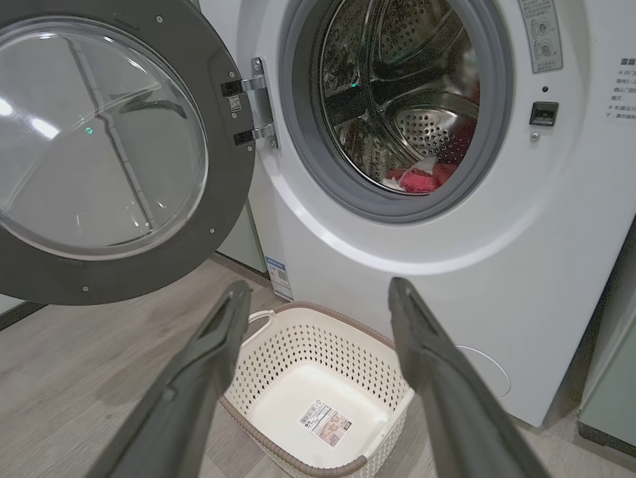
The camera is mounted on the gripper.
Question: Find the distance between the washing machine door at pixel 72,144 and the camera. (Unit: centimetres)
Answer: 41.4 centimetres

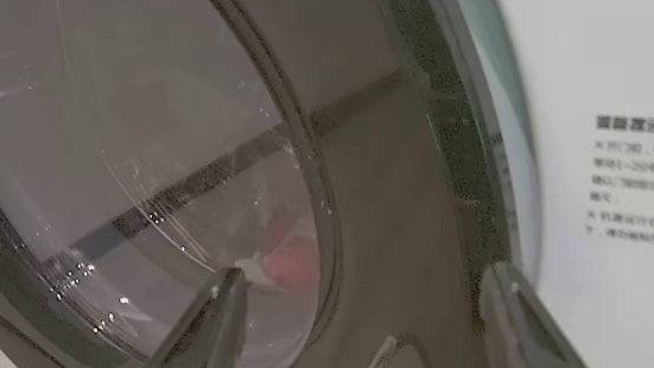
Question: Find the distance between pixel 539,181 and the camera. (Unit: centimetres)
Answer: 20.9 centimetres

